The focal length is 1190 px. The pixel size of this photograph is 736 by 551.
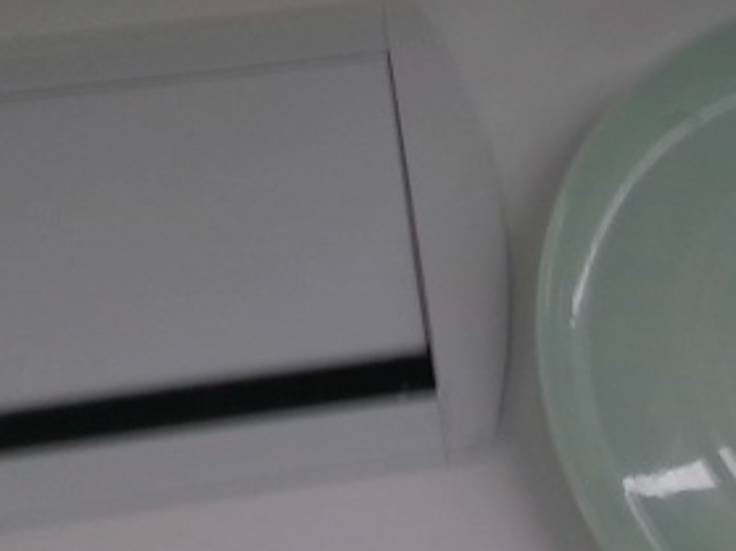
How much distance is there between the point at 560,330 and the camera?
315mm

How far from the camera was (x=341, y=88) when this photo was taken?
33.8 cm

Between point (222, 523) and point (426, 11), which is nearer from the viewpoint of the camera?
point (222, 523)

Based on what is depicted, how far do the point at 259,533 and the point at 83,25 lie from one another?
154 mm

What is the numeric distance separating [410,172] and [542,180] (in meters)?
0.04

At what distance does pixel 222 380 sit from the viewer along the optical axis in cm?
32.1

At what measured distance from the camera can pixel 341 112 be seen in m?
0.34

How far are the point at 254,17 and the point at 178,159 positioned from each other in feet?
0.16

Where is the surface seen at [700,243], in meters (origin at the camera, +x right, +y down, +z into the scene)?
(0.090, -0.009, 0.318)

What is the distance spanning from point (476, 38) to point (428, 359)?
95mm

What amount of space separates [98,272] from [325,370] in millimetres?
68

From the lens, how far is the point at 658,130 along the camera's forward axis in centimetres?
32.8

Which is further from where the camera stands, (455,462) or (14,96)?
(14,96)

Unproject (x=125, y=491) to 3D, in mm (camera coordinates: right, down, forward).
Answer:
(-62, 55, 312)

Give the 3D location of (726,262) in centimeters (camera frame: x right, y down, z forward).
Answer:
(9.6, -0.4, 31.6)

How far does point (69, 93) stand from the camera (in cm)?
34.1

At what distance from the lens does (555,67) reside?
1.104ft

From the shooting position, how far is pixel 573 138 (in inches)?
13.05

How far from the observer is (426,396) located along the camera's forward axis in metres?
0.31

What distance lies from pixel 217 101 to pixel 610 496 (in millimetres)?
152
